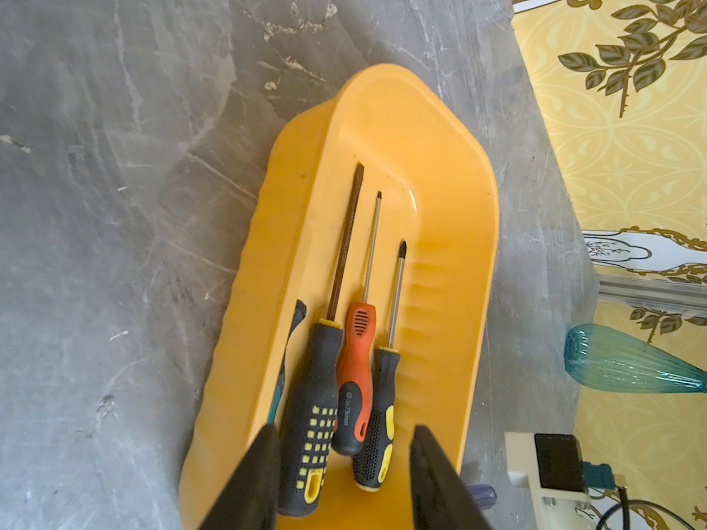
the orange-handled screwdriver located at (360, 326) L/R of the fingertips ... right
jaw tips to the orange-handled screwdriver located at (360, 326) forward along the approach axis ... 5.0 in
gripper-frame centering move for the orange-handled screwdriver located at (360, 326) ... right: 0.5 in, then down: 2.8 in
